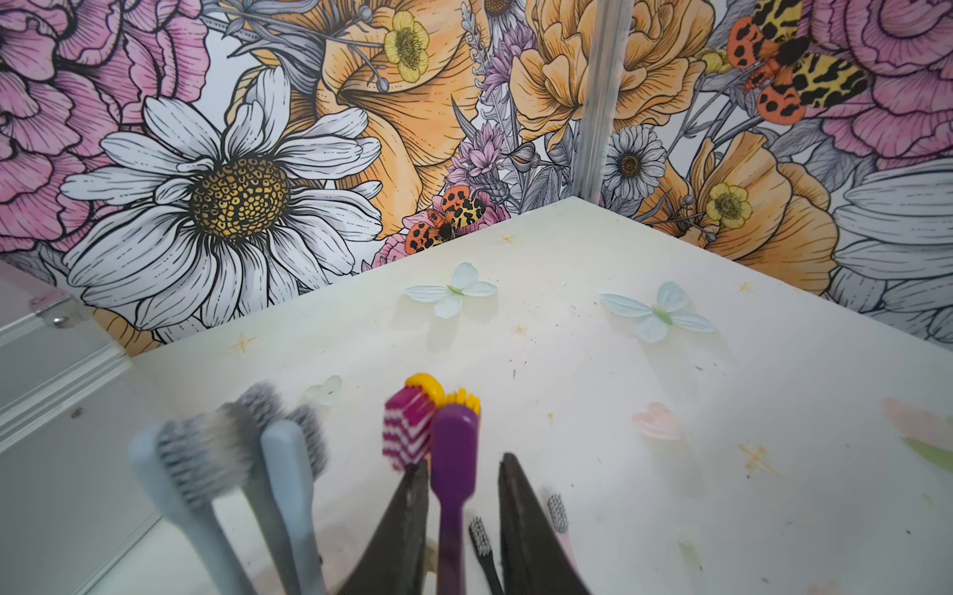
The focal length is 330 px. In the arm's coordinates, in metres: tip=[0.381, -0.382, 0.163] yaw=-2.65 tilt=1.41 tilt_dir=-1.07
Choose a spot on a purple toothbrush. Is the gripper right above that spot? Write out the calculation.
Purple toothbrush: pixel (452, 464)
Spot straight below the gripper: (467, 476)
Offset right in the picture ≈ -0.004 m
Offset up in the picture ≈ -0.003 m
Picture right, in the arm's axes = (cos(yaw), sin(yaw)) = (cos(-2.65), sin(-2.65)) = (-0.882, -0.472)
Picture up, in the arm's axes = (-sin(yaw), cos(yaw)) = (0.472, -0.882)
Move = offset right · picture right + offset up · picture up = -0.004 · (-0.882, -0.472) + (-0.003) · (0.472, -0.882) = (0.002, 0.005) m
Goal = tip + move = (0.381, -0.382) + (0.002, 0.005) = (0.383, -0.377) m
Distance to move = √(0.002² + 0.005²) = 0.005 m
Lined up (within 0.02 m)? 0.005 < 0.02, so yes
